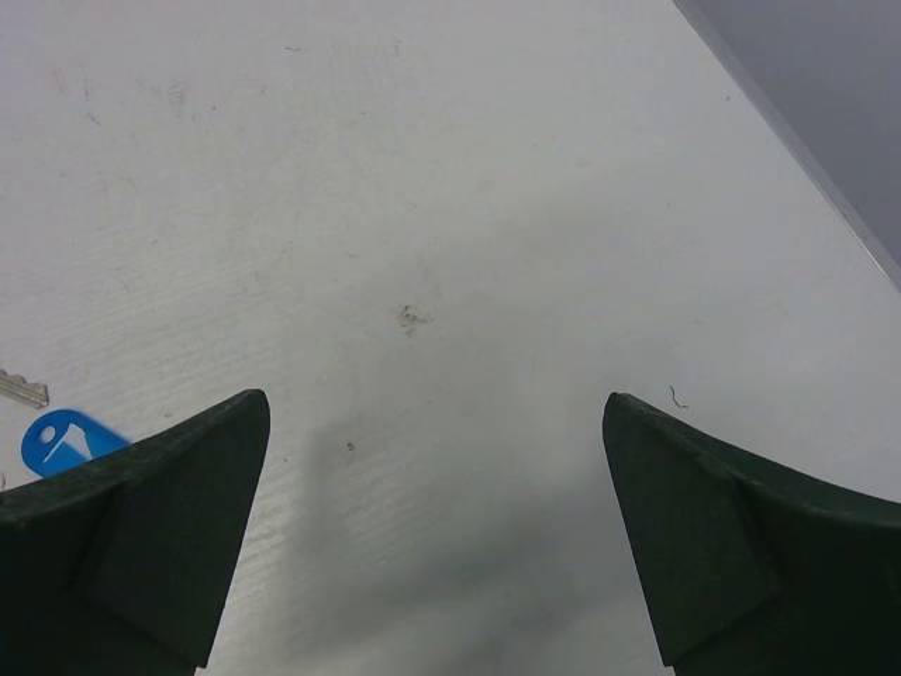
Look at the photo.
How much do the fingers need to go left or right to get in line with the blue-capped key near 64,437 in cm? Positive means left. 12.7
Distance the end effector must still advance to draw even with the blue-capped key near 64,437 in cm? 1.2
